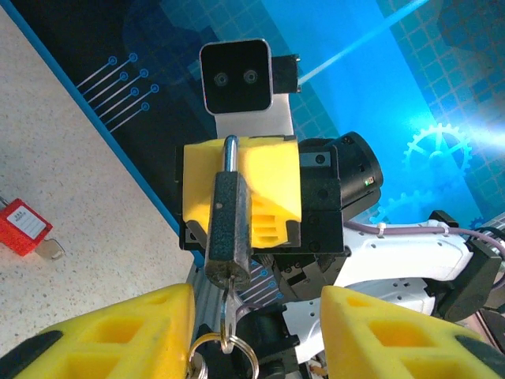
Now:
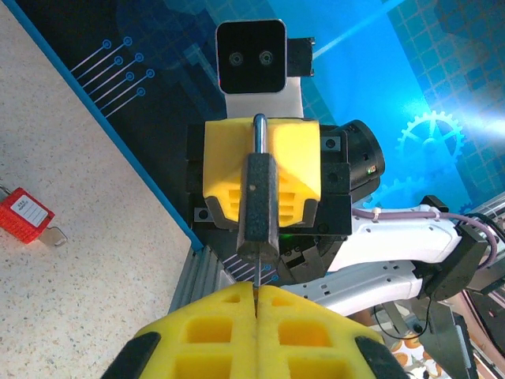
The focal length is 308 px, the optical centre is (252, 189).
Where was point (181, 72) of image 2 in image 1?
[185, 87]
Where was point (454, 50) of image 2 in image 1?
[458, 63]
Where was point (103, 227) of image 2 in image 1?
[103, 240]
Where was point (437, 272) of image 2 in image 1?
[450, 291]
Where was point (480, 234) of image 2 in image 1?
[493, 249]
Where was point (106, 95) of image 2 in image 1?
[111, 110]
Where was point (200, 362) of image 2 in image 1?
on the gripper
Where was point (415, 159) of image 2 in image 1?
[422, 172]
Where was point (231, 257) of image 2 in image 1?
hidden
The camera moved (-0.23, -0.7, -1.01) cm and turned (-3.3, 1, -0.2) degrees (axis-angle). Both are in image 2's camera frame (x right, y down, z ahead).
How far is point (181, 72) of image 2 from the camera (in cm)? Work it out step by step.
Match in image 1: (185, 87)
Lens distortion: small
Corrected for the turn = (185, 87) rotated by (3.3, -1, 0.2) degrees = (178, 66)
Parallax in y = 66 - 72 = -6 px, too small to triangulate
Estimated depth ≈ 63.5 cm
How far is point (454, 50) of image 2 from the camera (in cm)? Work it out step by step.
Match in image 1: (458, 63)
Lens distortion: small
Corrected for the turn = (458, 63) rotated by (3.3, -1, 0.2) degrees = (456, 44)
Parallax in y = 44 - 50 = -6 px, too small to triangulate
Estimated depth ≈ 62.7 cm
